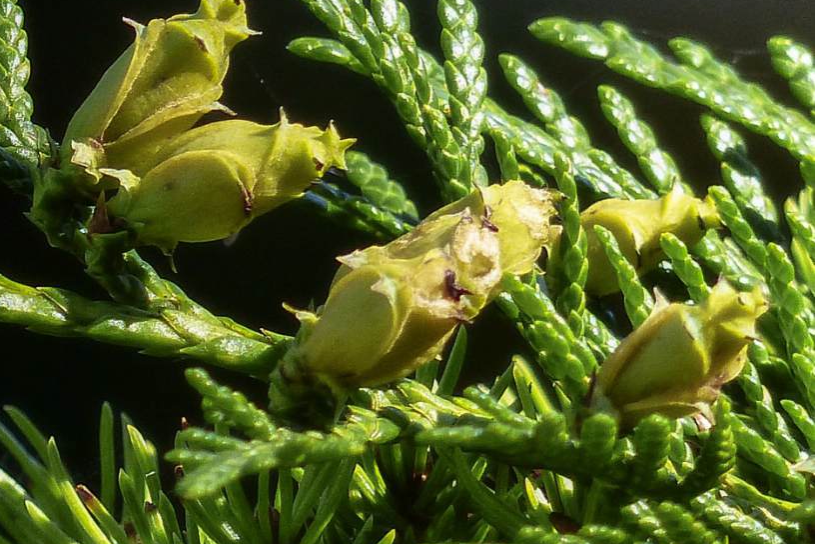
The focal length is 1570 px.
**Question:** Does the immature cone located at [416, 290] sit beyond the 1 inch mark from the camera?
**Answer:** Yep.

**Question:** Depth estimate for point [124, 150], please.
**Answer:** 2.9 inches from the camera.

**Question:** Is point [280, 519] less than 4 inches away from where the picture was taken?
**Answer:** Yep.

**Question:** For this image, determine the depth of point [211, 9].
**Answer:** Its depth is about 2.8 inches.

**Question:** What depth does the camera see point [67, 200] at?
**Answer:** Approximately 3.0 inches.

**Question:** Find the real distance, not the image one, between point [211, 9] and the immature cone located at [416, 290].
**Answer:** Roughly 0.7 inches in a straight line.

